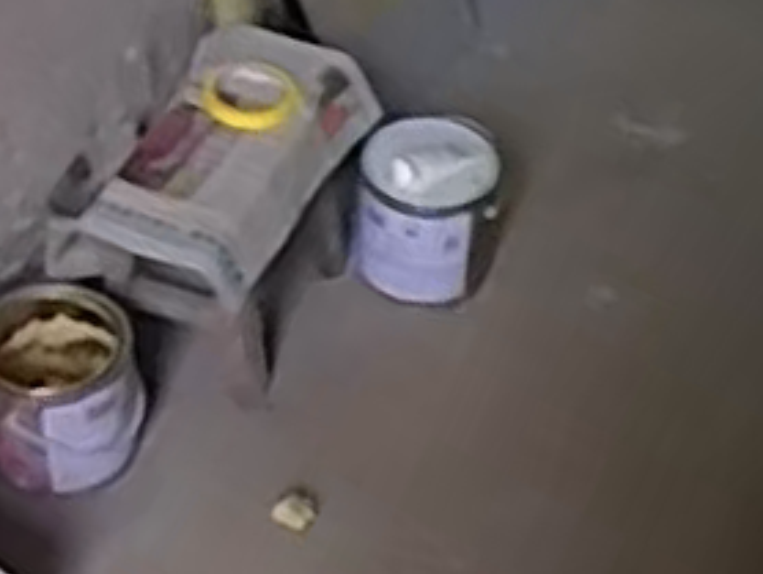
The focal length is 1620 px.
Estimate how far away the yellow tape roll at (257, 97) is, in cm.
167.9
